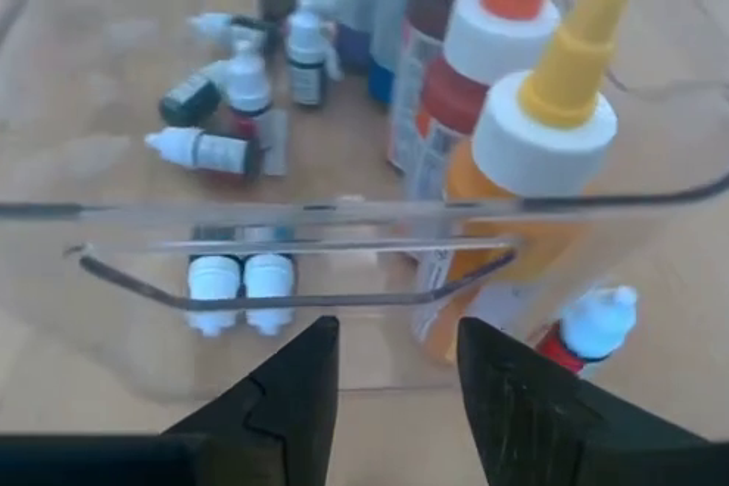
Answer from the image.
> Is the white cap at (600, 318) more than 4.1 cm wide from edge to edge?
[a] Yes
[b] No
[b] No
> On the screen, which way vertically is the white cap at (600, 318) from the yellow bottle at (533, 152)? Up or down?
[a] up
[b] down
[b] down
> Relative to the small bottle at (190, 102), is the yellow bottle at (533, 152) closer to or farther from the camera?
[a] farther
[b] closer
[b] closer
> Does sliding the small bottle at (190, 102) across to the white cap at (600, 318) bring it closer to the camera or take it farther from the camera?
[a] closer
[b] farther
[a] closer
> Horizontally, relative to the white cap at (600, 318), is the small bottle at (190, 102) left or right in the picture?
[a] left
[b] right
[a] left
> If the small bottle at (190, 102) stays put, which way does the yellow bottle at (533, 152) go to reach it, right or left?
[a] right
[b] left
[b] left
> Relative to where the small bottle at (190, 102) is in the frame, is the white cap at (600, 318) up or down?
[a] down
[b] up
[a] down
